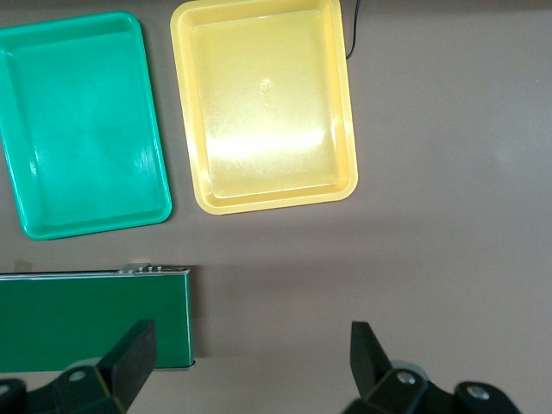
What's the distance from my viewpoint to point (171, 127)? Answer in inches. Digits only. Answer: 21.7
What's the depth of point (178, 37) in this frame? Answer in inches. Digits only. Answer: 20.2
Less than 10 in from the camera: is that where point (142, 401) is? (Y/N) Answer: N.
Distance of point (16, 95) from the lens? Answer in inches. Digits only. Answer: 21.5
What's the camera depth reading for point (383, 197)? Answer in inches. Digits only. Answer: 22.2
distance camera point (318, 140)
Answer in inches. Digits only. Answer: 21.8
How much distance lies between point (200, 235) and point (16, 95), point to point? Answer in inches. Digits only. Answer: 15.0
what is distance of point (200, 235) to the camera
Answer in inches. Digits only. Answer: 22.4
